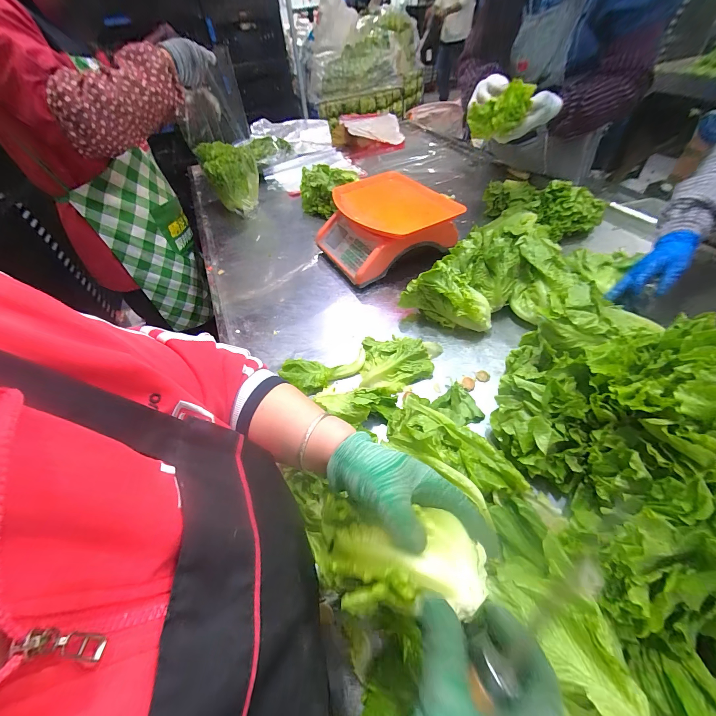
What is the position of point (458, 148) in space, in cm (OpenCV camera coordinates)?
(41.7, -86.9, 128.9)

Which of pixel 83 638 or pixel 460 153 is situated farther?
pixel 460 153

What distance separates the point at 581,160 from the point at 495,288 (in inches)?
27.57

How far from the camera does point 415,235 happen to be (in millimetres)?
684

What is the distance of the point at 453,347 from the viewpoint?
599 mm

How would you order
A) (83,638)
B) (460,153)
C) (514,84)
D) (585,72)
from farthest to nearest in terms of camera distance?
(460,153) > (585,72) > (514,84) > (83,638)

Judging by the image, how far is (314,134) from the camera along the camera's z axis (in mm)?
1321

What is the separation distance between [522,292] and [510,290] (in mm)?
26

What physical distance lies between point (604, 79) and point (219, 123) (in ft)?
3.293

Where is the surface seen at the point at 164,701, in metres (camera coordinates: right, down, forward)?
(-0.087, 0.155, 0.140)

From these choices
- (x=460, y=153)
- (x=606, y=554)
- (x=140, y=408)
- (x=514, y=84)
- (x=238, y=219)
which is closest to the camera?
(x=140, y=408)

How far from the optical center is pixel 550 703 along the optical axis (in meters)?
0.149

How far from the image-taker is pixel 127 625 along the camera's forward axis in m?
0.153

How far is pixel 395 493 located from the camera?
0.235 metres

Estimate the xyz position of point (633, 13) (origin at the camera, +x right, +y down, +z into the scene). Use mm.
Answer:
(601, -753, 680)

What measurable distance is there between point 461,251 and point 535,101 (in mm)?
386

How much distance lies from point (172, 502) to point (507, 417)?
1.342 feet

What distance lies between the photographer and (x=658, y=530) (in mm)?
264

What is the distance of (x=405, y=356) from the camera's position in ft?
1.821

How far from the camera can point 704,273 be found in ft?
2.423

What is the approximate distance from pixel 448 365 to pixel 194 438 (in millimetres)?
456

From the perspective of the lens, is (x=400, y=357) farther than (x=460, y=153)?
No
